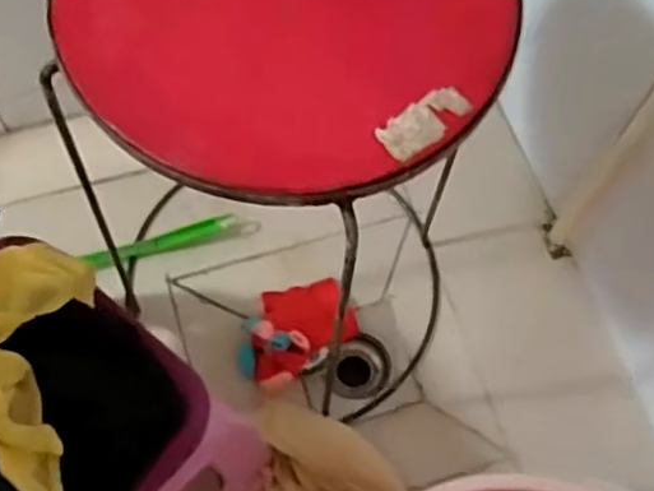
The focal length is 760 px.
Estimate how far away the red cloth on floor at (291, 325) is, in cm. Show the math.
Opposite edges: (238, 350), (358, 323)
Physical size ~ 13.8 cm
Apparent size = sqrt((358 - 238)**2 + (350 - 323)**2) = 123 px
Distance from the camera = focal length * physical size / apparent size = 760 * 13.8 / 123 = 85.3 cm
